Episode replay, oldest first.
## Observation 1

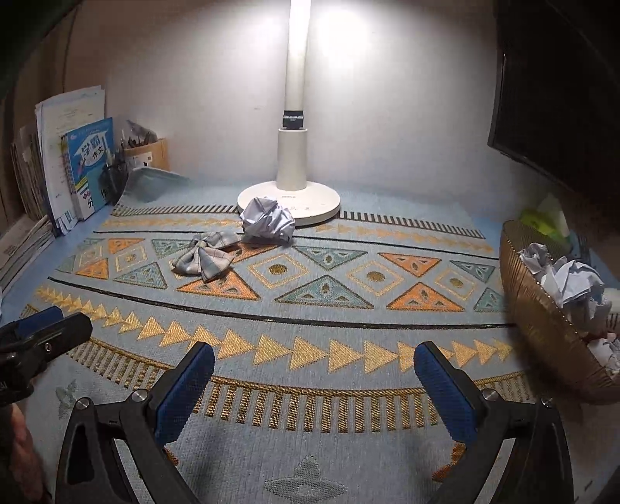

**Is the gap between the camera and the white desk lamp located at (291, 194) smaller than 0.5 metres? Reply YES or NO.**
YES

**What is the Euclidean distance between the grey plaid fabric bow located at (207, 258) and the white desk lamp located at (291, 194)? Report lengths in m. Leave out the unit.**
0.184

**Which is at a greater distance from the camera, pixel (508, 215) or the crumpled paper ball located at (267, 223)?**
pixel (508, 215)

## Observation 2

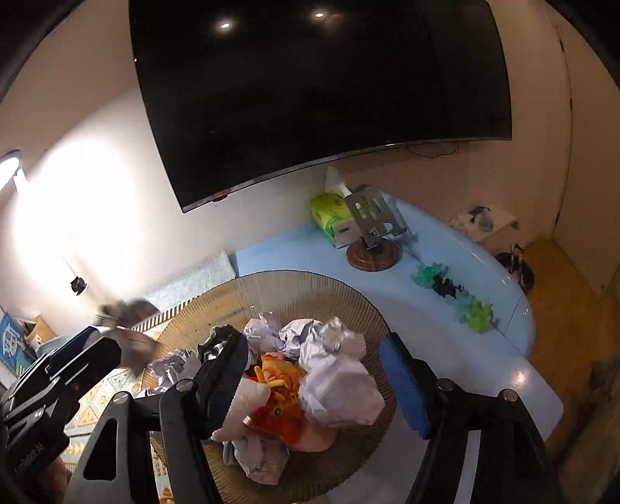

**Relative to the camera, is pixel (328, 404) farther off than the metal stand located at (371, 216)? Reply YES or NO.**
NO

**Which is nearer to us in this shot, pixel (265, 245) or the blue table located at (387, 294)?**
blue table located at (387, 294)

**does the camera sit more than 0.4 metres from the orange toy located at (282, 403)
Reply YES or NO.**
NO

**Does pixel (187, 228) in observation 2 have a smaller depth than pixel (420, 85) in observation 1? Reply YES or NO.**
NO

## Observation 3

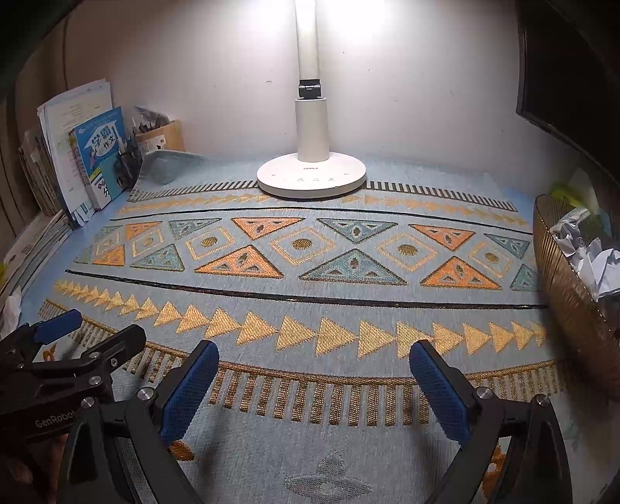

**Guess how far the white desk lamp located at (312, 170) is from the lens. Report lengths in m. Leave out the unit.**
0.309

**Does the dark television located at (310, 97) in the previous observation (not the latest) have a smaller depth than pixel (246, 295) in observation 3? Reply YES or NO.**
NO

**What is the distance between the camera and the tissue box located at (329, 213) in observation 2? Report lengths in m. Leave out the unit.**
0.436

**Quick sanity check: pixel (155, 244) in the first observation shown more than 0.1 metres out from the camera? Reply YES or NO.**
YES

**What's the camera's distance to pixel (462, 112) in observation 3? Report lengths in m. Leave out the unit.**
0.281

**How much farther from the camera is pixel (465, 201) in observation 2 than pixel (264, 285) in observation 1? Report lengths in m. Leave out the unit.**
0.462

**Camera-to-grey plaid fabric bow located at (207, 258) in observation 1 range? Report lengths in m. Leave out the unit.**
0.223

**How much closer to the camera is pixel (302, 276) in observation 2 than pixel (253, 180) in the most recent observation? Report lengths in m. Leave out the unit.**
0.048

